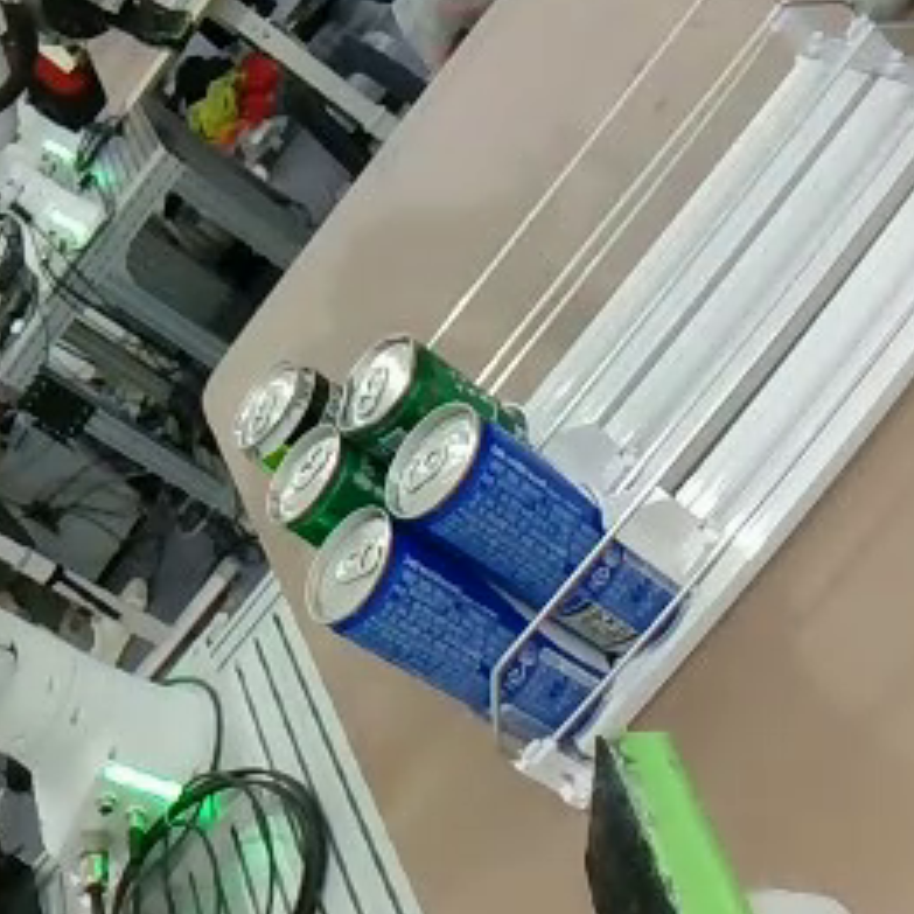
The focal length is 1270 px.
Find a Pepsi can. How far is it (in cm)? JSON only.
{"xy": [474, 492], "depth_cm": 47.0}
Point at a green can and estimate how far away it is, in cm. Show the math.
Position in the image: (327, 478)
Edges: (296, 531), (357, 446)
Apparent span = sqrt((357 - 296)^2 + (531 - 446)^2) = 105 px
True span: about 4.6 cm
Depth = focal length * true span / apparent span = 1270 * 4.6 / 105 = 55.6 cm
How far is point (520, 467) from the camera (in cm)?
48.0
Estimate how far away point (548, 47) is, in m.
0.947
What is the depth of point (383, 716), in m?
0.679
